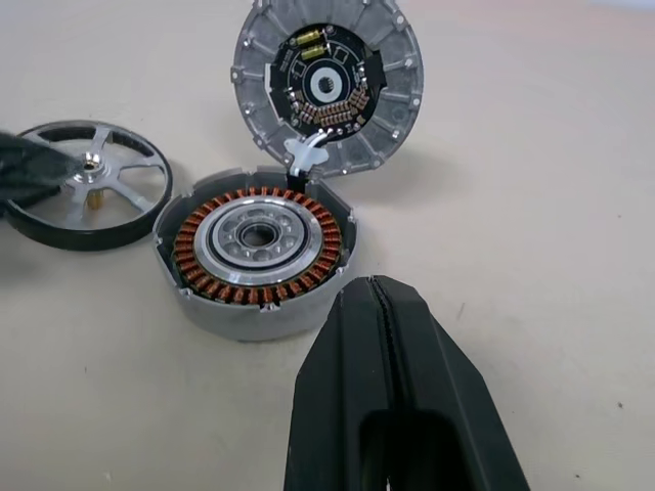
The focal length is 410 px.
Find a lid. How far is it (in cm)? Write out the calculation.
Position in the image: (325, 76)
Endpoints: (235, 88), (422, 88)
Span in pixels = 422 - 235 = 187 px
Actual span ~ 9.4 cm
Distance from the camera = focal length * actual span / span in pixels = 410 * 9.4 / 187 = 20.6 cm
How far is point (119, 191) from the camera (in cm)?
21.6
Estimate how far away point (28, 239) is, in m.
0.21
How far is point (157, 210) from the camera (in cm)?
22.2
